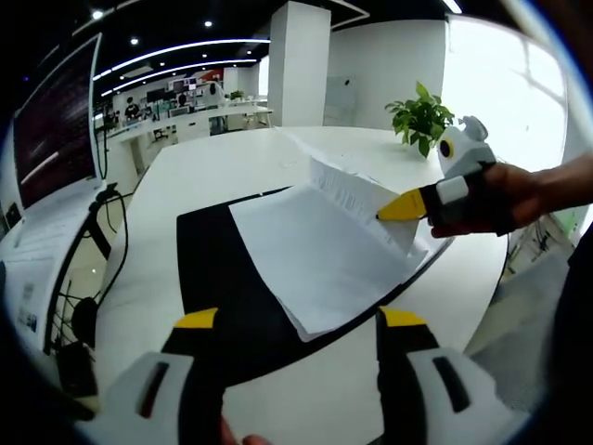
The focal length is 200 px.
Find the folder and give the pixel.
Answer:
(213, 268)

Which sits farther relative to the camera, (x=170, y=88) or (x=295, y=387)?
(x=170, y=88)

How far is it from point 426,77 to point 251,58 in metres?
6.194

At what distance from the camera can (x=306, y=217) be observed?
0.346 meters

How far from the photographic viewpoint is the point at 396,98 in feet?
6.878

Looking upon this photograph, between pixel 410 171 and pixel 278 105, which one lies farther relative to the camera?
pixel 278 105

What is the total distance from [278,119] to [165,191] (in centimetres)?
270.2

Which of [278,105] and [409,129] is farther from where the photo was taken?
[278,105]

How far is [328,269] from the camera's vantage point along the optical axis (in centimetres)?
25.6

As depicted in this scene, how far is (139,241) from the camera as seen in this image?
281mm

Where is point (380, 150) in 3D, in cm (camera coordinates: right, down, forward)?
(38.1, -32.4, 78.5)

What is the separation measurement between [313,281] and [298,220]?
0.128 m

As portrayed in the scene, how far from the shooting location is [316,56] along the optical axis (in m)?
2.136

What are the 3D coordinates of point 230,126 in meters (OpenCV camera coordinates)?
(-1.661, -2.396, 4.300)

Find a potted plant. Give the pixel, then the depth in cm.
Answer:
(419,115), 68.9 cm

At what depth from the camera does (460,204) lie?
14.5 cm

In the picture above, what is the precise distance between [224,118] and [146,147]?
215.6 cm

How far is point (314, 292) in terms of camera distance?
0.753 feet

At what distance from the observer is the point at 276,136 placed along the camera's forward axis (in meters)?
0.860
